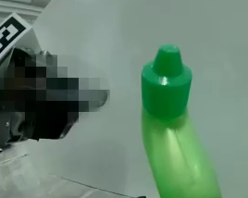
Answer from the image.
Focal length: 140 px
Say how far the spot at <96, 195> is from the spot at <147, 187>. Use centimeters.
The distance is about 17.5 centimeters.
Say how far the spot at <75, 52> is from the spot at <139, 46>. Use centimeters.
The distance is about 17.2 centimeters.
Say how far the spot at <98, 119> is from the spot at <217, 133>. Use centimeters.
The distance is about 24.2 centimeters.
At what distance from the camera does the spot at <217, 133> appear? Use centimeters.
Around 17.0 centimeters.
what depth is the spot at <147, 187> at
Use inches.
The spot at <147, 187> sits about 10.2 inches away.
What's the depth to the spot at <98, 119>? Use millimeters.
319 millimeters.
